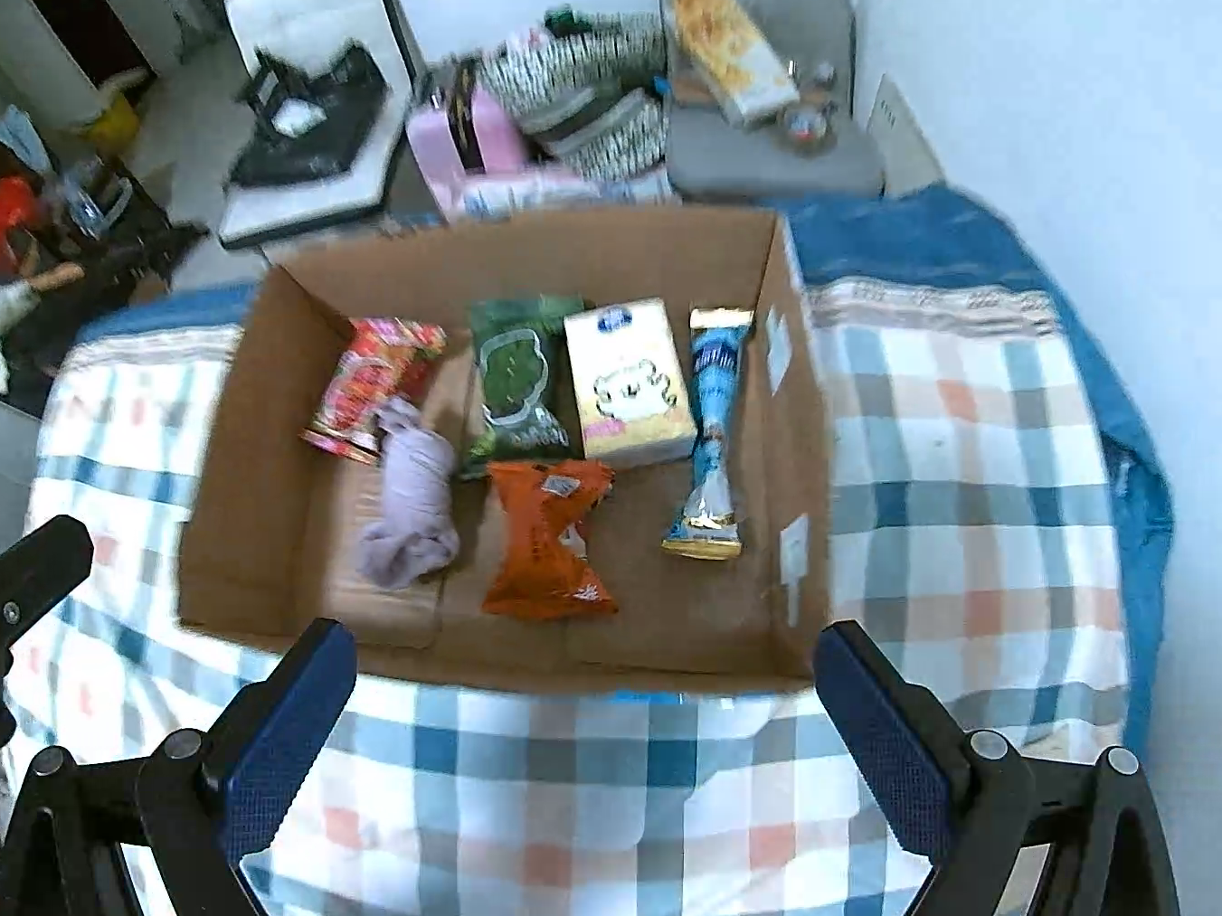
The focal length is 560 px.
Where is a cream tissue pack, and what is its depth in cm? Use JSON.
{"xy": [629, 385], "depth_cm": 30.7}
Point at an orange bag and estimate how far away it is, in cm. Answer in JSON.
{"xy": [547, 543], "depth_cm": 28.4}
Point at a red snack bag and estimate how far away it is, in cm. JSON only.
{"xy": [371, 390], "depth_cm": 35.3}
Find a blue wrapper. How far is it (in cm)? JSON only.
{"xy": [715, 439], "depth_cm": 30.6}
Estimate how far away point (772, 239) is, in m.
0.292
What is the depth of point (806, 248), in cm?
37.0
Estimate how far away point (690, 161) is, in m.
0.845
